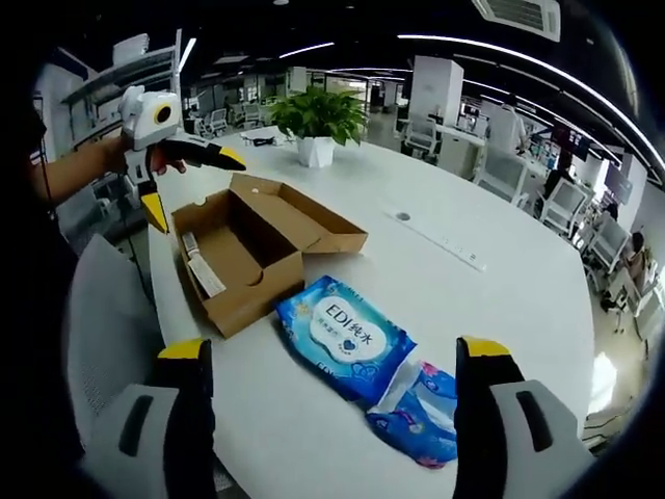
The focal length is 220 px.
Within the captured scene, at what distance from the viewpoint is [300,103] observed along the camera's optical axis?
0.652 m

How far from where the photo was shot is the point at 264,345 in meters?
0.281

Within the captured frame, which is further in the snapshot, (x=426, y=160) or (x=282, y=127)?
(x=426, y=160)

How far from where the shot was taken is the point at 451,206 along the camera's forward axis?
0.639 m

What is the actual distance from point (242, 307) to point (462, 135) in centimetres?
351.7

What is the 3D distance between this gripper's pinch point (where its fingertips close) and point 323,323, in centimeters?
16.1

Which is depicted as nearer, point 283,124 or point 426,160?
point 283,124

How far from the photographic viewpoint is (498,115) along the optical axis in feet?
5.365

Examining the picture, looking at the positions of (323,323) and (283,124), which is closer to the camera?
(323,323)

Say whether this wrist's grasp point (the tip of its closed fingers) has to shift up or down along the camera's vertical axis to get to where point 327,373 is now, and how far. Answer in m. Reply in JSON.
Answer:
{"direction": "down", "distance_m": 0.098}

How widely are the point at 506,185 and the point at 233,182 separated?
6.746 ft

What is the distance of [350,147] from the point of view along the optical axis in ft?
3.662

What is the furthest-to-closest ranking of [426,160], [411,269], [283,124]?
[426,160], [283,124], [411,269]

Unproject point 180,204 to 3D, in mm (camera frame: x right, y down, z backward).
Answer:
(-517, -141, -599)

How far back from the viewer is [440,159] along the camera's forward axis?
2.825 m

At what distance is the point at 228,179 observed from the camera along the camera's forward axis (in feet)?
2.433

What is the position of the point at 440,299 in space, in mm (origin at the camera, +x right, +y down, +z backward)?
(191, 97, -353)

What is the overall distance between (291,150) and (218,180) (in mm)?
444

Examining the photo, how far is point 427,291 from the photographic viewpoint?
14.55 inches

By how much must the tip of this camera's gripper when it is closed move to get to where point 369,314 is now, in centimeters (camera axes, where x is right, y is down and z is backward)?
(3.8, 4.0, -16.5)

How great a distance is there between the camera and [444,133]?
8.487 feet

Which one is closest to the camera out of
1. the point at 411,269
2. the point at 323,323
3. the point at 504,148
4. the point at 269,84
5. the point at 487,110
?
the point at 323,323

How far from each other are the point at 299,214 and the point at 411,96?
621.5 centimetres

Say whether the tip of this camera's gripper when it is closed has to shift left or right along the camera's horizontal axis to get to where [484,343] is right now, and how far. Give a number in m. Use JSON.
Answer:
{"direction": "right", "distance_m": 0.064}

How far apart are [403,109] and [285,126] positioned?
578.7 centimetres

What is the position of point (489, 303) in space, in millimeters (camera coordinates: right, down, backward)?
(307, 112, -341)

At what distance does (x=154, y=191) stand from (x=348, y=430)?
365mm
